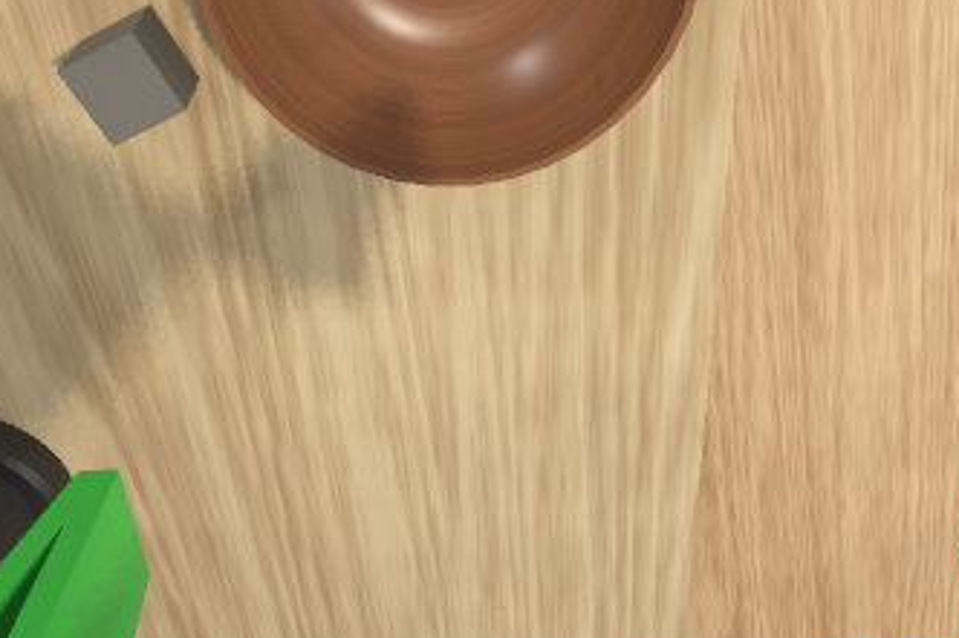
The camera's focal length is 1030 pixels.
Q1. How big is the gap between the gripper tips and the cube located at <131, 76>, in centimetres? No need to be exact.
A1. 27 centimeters

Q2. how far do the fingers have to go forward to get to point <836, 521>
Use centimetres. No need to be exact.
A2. 28 centimeters

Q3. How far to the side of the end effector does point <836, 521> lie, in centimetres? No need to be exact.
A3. right by 18 centimeters

